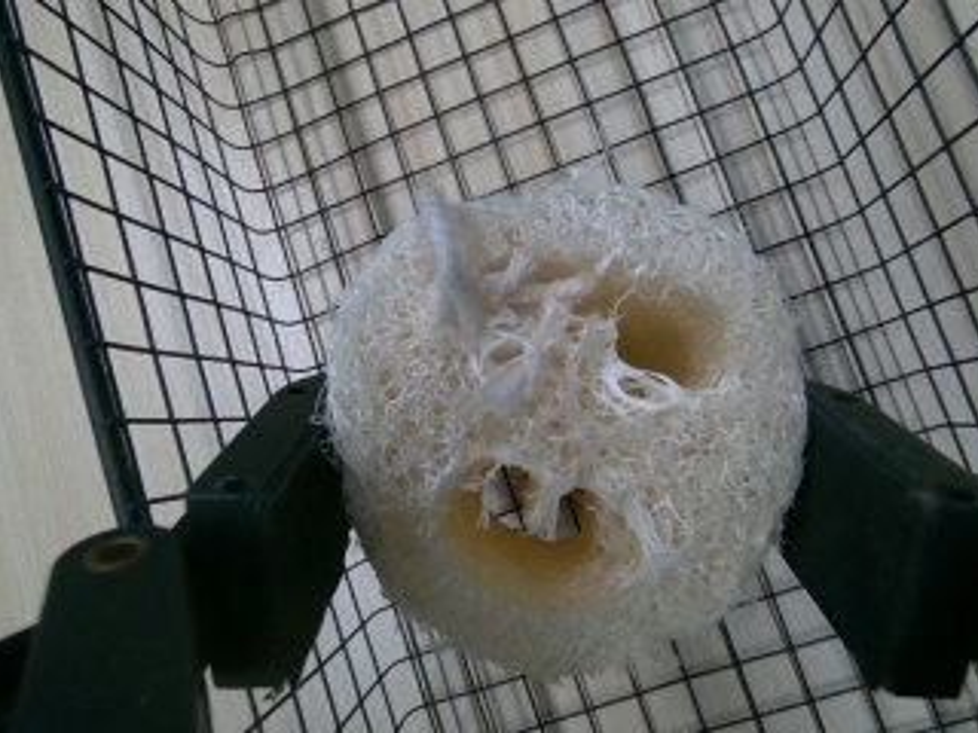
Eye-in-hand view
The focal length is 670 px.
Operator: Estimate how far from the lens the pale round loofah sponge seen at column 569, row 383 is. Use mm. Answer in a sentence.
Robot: From where the picture was taken, the pale round loofah sponge seen at column 569, row 383 is about 76 millimetres away.
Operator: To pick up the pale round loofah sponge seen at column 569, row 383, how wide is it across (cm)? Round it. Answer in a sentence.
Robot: The pale round loofah sponge seen at column 569, row 383 has a width of 6 centimetres.
